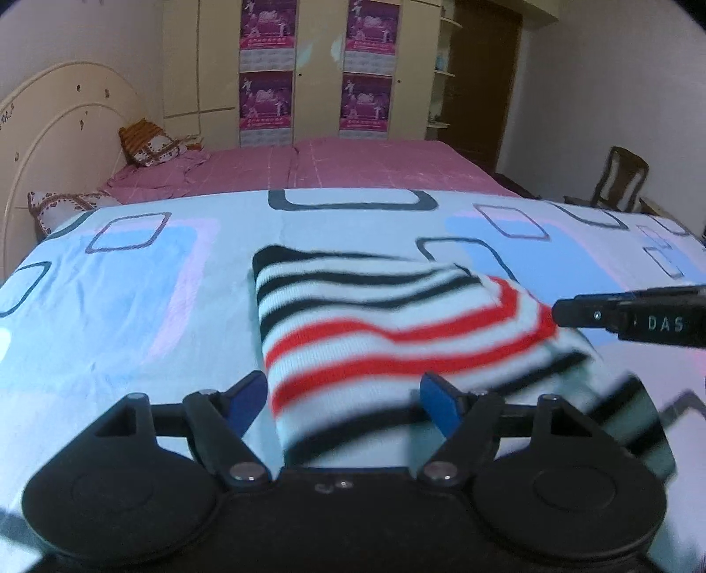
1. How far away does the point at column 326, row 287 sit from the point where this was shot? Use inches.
8.9 inches
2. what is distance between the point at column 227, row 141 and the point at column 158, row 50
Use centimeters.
90.5 centimeters
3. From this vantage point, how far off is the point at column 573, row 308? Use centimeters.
14.7 centimeters
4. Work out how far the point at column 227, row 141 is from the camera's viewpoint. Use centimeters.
206.4 centimeters
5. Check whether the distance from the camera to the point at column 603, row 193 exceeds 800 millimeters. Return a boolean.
true
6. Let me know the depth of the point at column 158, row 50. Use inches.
56.3 inches
